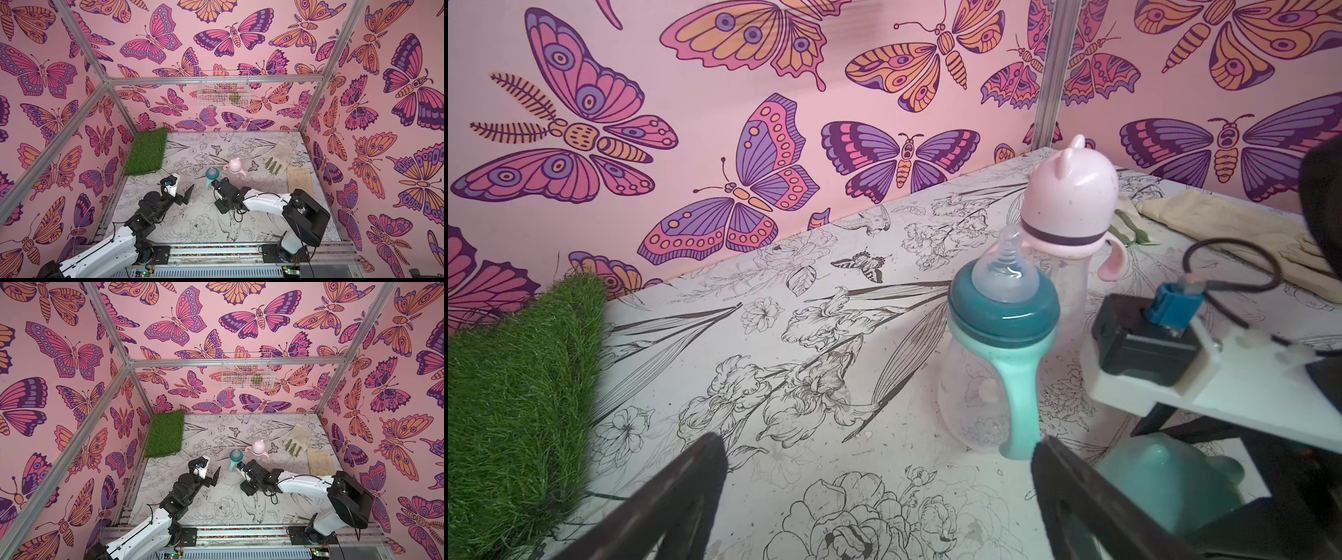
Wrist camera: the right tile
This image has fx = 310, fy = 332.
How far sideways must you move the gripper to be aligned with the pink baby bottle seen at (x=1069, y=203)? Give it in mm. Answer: 145 millimeters to the right to line up with the pink baby bottle seen at (x=1069, y=203).
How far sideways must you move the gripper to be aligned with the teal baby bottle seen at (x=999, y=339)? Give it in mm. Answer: 69 millimeters to the right to line up with the teal baby bottle seen at (x=999, y=339).
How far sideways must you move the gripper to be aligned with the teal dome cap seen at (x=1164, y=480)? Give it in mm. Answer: 168 millimeters to the right to line up with the teal dome cap seen at (x=1164, y=480).
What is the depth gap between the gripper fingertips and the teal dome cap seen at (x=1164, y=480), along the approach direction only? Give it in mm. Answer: 51 millimeters more.
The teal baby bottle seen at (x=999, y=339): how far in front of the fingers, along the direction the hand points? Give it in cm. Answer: The teal baby bottle seen at (x=999, y=339): 8.4 centimeters.
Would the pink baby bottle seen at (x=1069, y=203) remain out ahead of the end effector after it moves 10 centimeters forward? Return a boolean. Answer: true
